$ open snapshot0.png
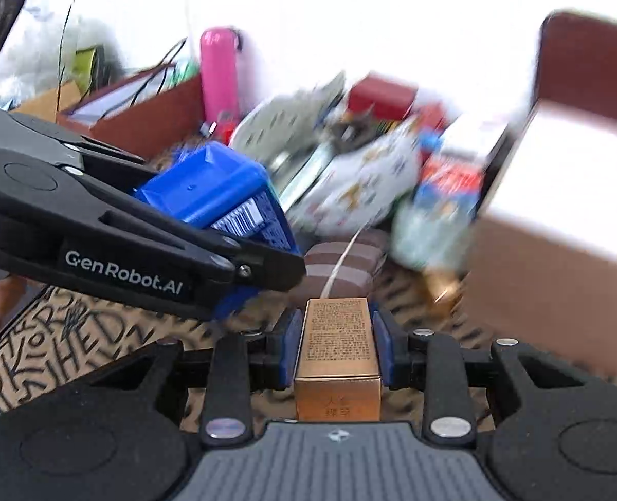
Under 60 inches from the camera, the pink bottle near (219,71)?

Yes

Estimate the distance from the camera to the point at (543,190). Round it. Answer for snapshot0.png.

10 inches

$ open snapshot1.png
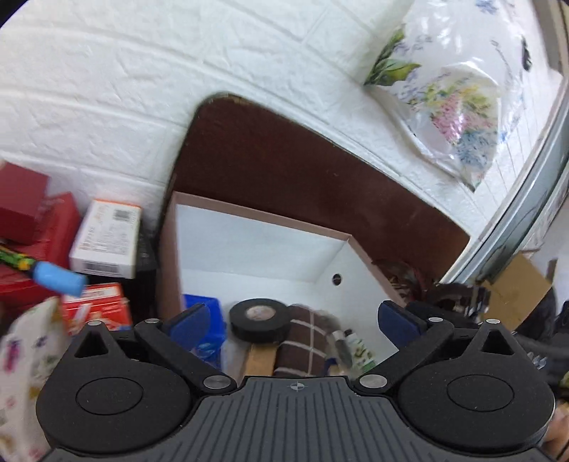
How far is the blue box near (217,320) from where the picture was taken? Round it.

10 inches

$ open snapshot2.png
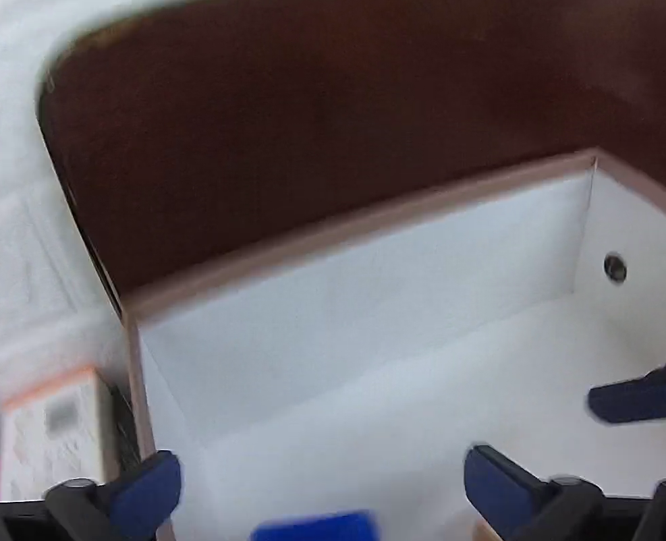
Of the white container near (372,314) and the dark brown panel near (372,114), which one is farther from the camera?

The white container

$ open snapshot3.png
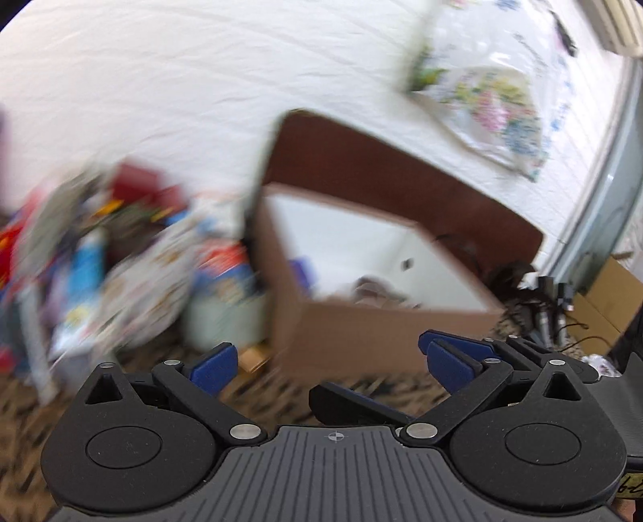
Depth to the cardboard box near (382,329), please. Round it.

12 inches

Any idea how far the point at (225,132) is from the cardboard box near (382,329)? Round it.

14 inches

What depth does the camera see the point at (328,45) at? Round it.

14 inches

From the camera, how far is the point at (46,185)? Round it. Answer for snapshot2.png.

8 inches

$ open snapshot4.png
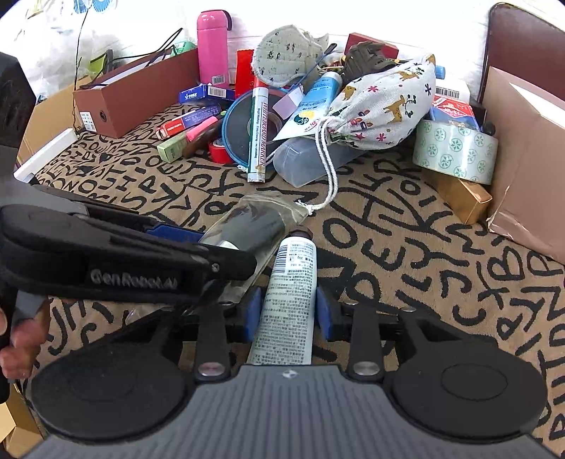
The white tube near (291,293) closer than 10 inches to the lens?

Yes

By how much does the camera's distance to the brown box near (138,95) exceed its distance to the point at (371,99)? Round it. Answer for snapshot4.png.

8 inches

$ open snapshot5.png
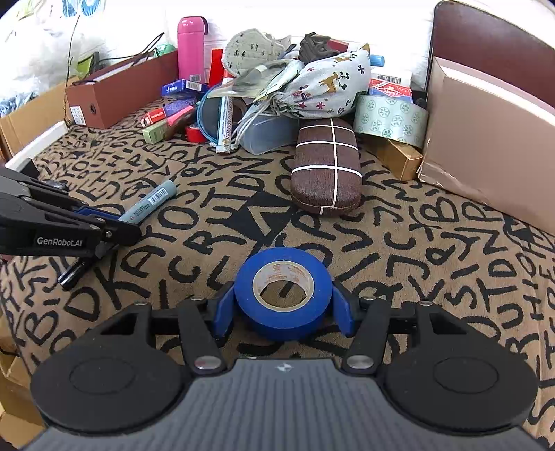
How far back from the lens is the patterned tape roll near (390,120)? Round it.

10 inches

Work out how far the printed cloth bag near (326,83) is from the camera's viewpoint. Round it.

10 inches

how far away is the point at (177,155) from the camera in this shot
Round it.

12 inches

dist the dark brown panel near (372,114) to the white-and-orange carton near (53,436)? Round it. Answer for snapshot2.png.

9 inches

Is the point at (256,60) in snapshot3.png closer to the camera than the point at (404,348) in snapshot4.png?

No

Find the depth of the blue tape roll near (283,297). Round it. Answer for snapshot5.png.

6 inches

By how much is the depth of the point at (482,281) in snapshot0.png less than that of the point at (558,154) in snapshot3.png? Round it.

15 inches

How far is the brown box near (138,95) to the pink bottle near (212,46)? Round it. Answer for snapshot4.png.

7 inches

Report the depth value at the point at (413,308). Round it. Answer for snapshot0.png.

13 inches

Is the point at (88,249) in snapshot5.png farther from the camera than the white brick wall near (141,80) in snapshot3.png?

No

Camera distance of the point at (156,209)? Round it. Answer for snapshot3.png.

11 inches

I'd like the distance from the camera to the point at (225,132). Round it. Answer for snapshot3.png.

15 inches

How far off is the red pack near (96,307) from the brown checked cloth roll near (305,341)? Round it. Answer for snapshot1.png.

9 inches

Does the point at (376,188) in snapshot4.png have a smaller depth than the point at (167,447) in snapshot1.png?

No

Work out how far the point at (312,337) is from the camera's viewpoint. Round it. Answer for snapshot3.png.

11 inches

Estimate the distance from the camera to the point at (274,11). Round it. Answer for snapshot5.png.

16 inches

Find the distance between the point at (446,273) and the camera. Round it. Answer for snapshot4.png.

7 inches

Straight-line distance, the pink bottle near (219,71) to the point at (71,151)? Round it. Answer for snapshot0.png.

22 inches

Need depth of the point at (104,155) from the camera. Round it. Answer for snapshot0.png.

7 inches

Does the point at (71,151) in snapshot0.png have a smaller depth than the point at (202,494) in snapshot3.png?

No

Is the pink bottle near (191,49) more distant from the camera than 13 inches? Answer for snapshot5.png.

Yes

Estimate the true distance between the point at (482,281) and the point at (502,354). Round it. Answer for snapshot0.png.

8 inches

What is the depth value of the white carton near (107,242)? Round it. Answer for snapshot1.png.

9 inches

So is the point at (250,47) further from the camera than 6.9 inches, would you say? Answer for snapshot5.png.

Yes

